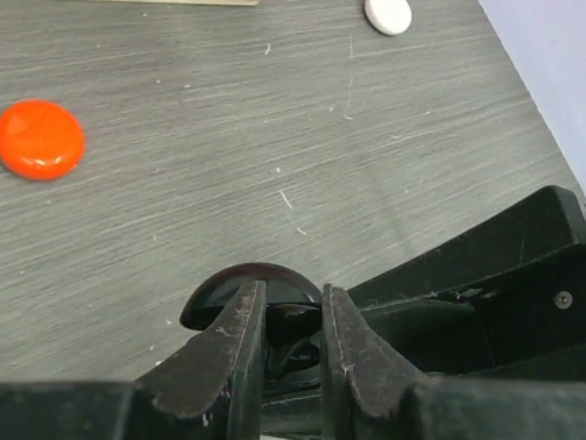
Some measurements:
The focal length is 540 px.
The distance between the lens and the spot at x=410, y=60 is 53.4 cm.
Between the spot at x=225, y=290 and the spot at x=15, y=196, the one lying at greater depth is the spot at x=15, y=196.
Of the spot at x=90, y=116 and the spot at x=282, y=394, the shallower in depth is the spot at x=282, y=394.
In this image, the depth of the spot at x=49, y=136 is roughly 31.3 cm.
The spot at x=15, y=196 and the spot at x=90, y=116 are 7.4 cm apart.
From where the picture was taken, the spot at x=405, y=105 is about 50.6 cm away.
